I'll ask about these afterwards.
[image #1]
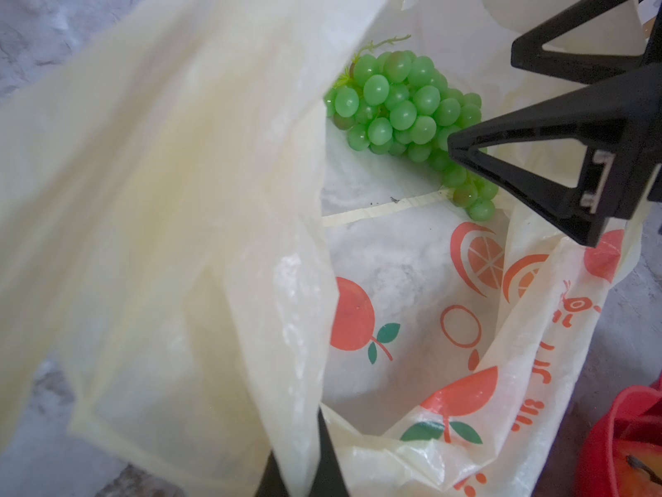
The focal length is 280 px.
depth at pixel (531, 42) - 177 mm
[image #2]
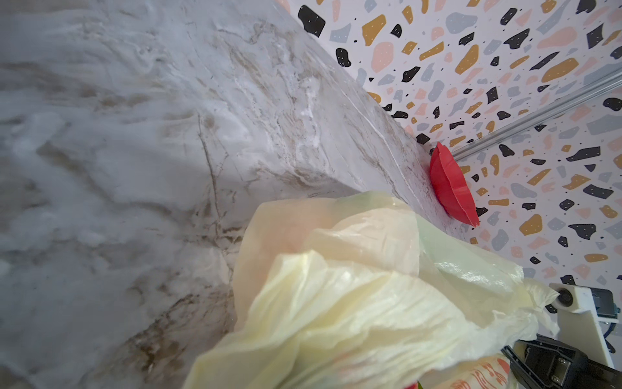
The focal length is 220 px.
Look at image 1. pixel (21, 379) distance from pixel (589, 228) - 245 mm
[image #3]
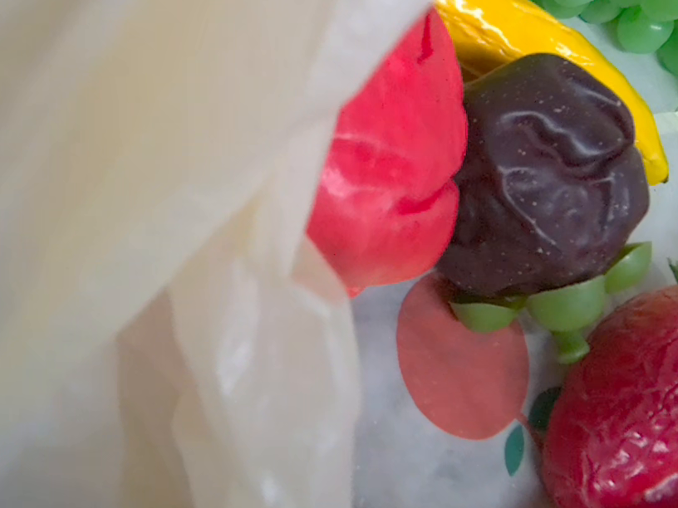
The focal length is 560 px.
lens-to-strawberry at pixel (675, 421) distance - 136 mm
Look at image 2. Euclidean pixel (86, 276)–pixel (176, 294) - 44 mm
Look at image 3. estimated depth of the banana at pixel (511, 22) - 145 mm
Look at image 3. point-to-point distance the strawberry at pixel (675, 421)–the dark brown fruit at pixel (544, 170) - 65 mm
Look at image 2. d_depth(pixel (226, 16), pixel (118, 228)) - 127 mm
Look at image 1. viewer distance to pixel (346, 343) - 163 mm
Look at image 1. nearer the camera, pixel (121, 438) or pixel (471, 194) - pixel (121, 438)
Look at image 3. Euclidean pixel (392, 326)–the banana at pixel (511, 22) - 80 mm
